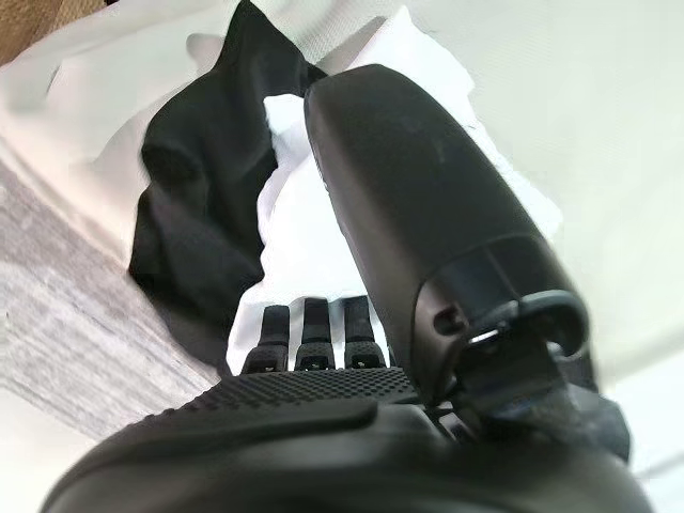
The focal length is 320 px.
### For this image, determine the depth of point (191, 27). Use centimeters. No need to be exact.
Roughly 23 cm from the viewpoint.

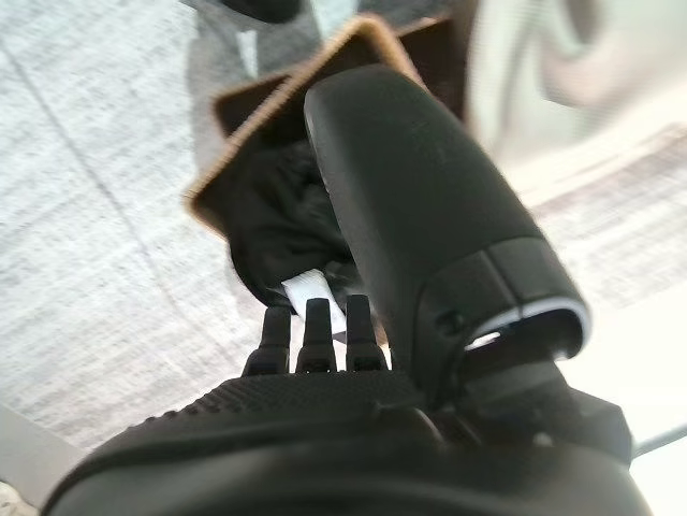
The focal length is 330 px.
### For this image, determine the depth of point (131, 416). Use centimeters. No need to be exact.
Roughly 99 cm from the viewpoint.

